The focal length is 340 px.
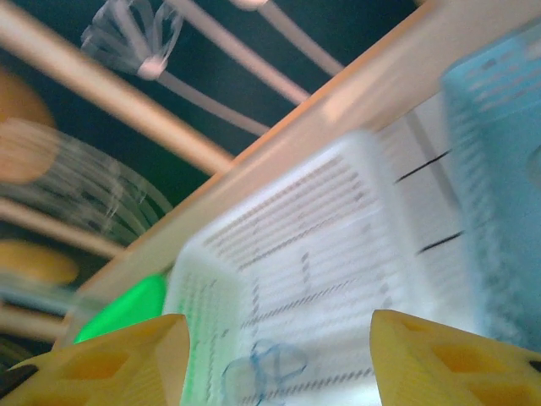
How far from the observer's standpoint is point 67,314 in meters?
0.828

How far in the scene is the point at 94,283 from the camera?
0.802 m

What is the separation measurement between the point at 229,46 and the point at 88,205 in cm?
38.8

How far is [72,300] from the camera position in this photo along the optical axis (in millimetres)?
832

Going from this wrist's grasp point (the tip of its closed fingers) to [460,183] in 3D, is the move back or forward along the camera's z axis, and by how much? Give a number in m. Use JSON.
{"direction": "forward", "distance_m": 0.165}

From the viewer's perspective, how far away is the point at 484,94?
1.052ft

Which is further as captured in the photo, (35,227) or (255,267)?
(35,227)

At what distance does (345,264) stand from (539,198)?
20.1cm

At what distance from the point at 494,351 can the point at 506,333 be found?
0.219 metres

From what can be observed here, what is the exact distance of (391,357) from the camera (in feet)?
0.255

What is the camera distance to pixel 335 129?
1.529 feet

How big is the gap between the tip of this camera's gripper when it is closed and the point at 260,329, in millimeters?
389

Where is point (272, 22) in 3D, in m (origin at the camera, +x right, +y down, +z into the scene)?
(0.003, -0.200, 0.360)

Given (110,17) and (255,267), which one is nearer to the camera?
(110,17)

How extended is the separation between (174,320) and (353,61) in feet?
1.279

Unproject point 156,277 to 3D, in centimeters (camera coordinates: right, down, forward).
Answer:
(-19.0, 11.8, 55.7)

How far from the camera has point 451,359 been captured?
0.071 meters

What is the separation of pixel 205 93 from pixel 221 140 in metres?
0.077

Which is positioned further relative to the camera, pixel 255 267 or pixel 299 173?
pixel 255 267

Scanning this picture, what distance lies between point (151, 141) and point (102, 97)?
8.5cm

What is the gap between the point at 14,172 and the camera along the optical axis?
0.523 metres

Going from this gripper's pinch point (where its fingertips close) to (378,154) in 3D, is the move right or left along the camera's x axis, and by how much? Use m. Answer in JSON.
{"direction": "right", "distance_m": 0.099}

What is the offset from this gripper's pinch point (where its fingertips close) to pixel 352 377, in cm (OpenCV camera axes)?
(8.0, 13.8, 24.1)

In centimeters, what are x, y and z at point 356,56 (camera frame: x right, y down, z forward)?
(10.1, -17.6, 39.0)

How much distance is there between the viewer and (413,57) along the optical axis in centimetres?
38.9

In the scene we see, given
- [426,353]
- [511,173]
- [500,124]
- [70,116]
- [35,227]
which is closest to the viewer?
[426,353]

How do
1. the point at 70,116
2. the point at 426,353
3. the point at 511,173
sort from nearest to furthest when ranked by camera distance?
the point at 426,353 → the point at 511,173 → the point at 70,116
